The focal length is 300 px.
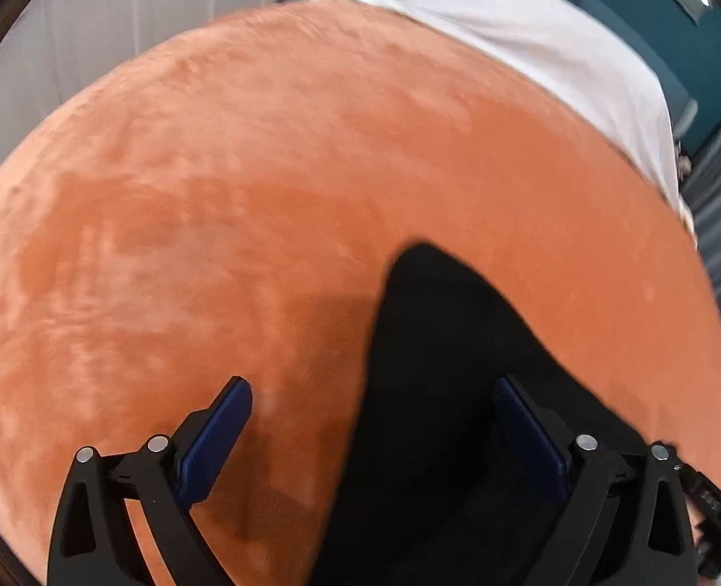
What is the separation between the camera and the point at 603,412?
14.4 cm

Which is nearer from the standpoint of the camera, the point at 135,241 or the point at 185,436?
the point at 185,436

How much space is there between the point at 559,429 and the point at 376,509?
8.0cm

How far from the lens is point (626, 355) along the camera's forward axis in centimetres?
19.3

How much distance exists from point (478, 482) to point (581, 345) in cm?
14.0

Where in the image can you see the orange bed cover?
(273, 212)

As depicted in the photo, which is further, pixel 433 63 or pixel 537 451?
pixel 433 63

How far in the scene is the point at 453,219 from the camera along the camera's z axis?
202 millimetres

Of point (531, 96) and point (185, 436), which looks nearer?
point (185, 436)

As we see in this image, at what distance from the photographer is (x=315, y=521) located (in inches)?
3.87

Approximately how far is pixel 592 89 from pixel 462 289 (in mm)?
970

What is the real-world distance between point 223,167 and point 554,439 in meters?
0.219

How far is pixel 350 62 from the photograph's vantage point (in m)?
0.300

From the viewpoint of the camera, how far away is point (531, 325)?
176 millimetres

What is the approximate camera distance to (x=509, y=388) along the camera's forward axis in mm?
105

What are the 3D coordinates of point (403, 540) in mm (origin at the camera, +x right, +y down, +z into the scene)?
(17, 106, 97)

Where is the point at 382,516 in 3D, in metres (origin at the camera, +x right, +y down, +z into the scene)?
(0.008, 0.094, 0.102)

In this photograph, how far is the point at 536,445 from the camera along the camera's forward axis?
0.073m
